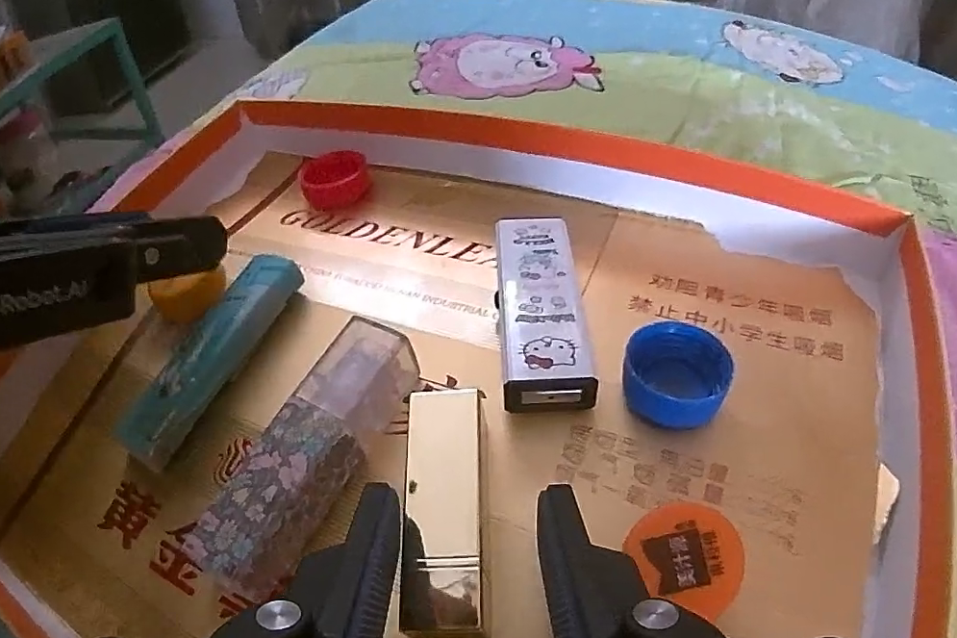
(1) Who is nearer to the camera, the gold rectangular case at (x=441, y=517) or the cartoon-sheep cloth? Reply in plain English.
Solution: The gold rectangular case sits closer.
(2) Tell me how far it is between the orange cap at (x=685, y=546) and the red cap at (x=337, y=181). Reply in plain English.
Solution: Around 0.200 metres.
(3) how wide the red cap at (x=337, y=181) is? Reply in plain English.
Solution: 0.030 metres or so.
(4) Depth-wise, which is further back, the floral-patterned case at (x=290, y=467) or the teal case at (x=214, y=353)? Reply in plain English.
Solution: It's the teal case.
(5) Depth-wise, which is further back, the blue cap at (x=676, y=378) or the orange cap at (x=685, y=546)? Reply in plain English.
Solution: I'd go with the blue cap.
